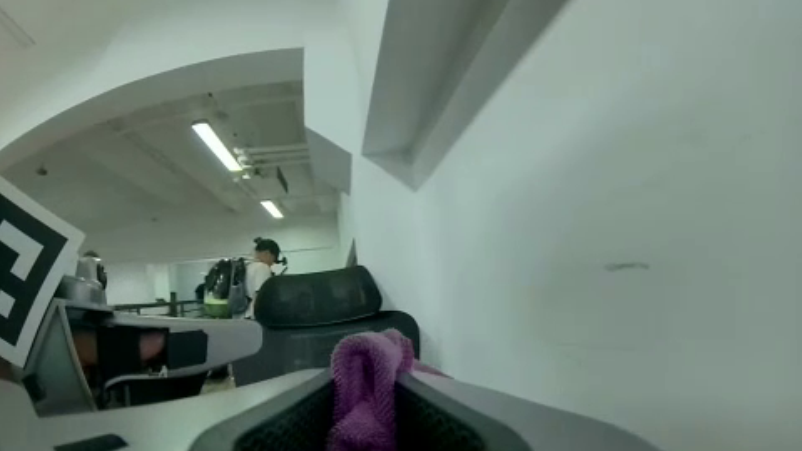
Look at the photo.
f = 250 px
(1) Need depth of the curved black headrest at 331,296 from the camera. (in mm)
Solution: Depth: 772 millimetres.
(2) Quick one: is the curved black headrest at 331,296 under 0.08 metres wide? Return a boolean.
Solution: false
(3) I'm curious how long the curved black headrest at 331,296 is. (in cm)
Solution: Best guess, 37.8 centimetres.
